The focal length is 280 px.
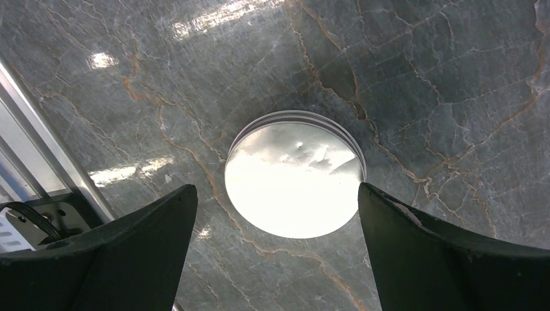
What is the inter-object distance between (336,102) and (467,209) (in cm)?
10.6

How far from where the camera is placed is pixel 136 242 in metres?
0.087

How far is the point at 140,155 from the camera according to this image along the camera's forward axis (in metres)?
0.182

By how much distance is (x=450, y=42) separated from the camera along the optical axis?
4.99 inches

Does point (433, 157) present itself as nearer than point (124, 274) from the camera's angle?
No

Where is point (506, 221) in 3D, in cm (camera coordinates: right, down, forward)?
(13.8, 4.0, 16.8)

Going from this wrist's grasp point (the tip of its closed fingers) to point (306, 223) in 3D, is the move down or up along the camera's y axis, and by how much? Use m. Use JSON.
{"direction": "down", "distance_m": 0.022}

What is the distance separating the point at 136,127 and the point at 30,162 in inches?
3.73

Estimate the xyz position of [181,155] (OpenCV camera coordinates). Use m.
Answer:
(-0.062, 0.000, 0.178)

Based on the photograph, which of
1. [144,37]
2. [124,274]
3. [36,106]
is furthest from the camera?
[36,106]

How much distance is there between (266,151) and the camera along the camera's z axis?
14.9 cm

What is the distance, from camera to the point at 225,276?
0.230m

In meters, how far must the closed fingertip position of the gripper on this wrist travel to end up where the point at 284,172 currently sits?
0.012

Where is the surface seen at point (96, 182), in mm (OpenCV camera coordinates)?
(-131, 19, 199)

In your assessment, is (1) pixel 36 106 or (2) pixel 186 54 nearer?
(2) pixel 186 54

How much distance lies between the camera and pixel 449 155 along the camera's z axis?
153 millimetres

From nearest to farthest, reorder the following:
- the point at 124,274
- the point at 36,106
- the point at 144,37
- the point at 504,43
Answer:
the point at 124,274 → the point at 504,43 → the point at 144,37 → the point at 36,106

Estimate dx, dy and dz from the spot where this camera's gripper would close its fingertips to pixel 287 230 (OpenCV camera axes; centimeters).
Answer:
(0.7, 2.8, 2.4)

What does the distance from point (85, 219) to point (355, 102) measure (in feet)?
0.692

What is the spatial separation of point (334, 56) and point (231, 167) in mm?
79

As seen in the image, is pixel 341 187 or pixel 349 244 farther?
pixel 349 244

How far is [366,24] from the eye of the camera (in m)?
0.128

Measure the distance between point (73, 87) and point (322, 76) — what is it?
14.5cm

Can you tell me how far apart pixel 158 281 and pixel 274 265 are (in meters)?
0.125

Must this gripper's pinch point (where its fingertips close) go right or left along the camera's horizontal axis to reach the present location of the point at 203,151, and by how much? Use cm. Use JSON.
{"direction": "left", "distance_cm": 4.5}

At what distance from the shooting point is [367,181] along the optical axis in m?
0.168

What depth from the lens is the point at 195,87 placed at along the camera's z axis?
15.4 cm
